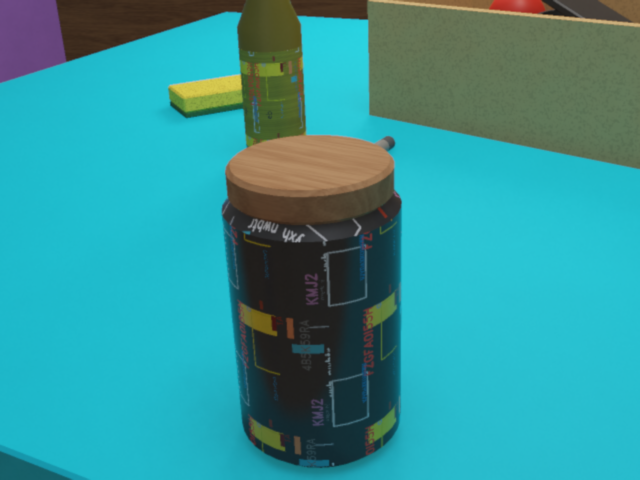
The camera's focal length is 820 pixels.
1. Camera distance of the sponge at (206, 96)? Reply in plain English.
89.4 cm, roughly.
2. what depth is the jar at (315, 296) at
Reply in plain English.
That's 33.3 cm.
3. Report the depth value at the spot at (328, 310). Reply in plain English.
I'd say 33.6 cm.
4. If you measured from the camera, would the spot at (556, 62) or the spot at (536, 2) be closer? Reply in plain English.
The spot at (556, 62) is nearer the lens.
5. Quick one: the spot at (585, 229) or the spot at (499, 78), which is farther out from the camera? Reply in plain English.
Probably the spot at (499, 78).
